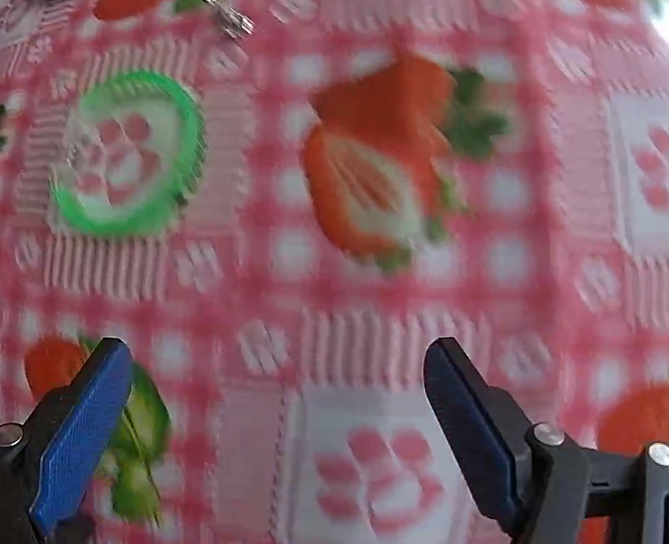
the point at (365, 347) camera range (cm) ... 15.8
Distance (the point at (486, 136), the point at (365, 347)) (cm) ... 9.2
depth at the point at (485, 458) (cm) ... 7.9
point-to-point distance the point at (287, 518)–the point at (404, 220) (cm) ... 12.3
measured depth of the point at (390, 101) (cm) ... 16.6
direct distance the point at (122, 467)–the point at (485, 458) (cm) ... 15.5
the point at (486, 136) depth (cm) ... 15.9
